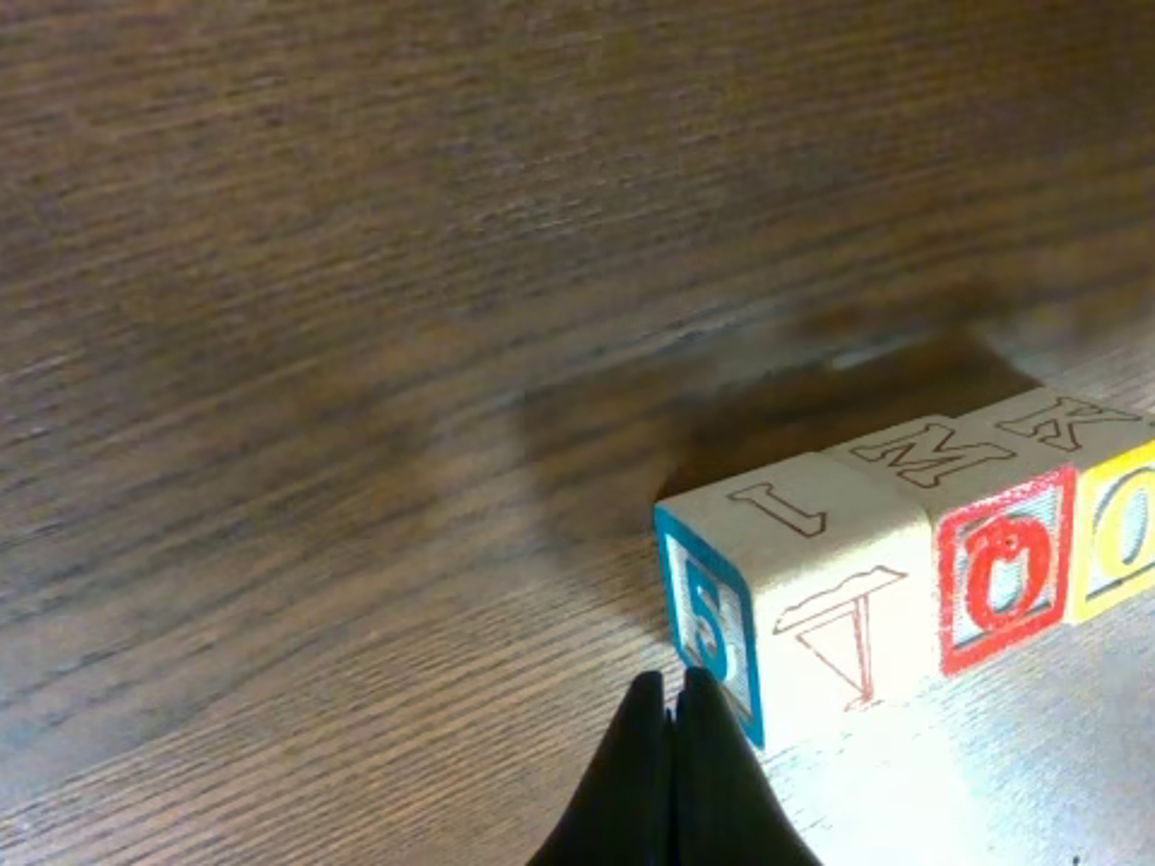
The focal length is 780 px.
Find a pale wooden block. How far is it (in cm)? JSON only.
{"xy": [792, 544], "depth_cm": 10.5}
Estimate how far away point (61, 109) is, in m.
0.08
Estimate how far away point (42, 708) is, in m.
0.10
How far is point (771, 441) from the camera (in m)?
0.13
